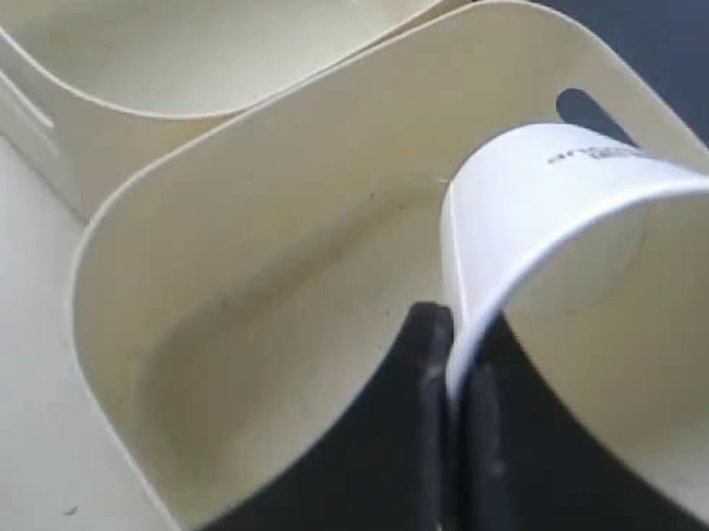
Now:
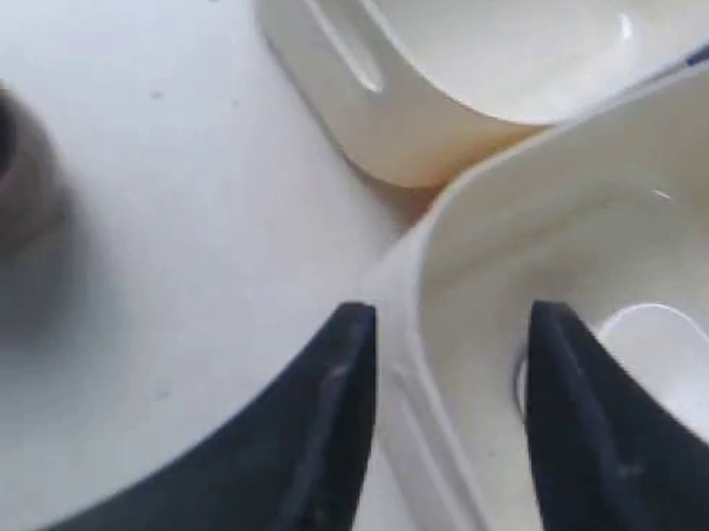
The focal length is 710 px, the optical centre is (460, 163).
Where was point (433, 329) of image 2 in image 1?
[214, 386]
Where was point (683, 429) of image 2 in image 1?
on the gripper
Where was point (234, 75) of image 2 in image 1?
out of view
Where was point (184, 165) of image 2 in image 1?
out of view
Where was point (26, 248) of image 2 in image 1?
out of view
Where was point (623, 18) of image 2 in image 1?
hidden
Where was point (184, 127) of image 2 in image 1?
out of view
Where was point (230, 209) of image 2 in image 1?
out of view
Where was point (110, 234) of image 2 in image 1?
out of view
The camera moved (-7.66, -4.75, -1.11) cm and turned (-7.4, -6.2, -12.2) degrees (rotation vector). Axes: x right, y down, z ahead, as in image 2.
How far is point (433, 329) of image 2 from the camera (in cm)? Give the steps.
Match in image 1: (214, 386)
Lens distortion: small
Corrected for the turn = (214, 386) rotated by (7.4, 6.2, 12.2) degrees = (273, 239)
Parallax in x = 273 - 433 = -160 px
Pixels from centre = 273 - 460 = -187 px
Depth = (focal length * move right - pixels from centre * move ahead) / parallax = (710 * (-7.66) - (-187) * (-1.11)) / (-160) = (-5438.6 - 207.57) / (-160) = -5646.17 / (-160) = 35.3 cm
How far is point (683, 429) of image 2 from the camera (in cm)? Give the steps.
Match in image 1: it moves with the camera, so can't triangulate
Estimated depth: about 8.1 cm
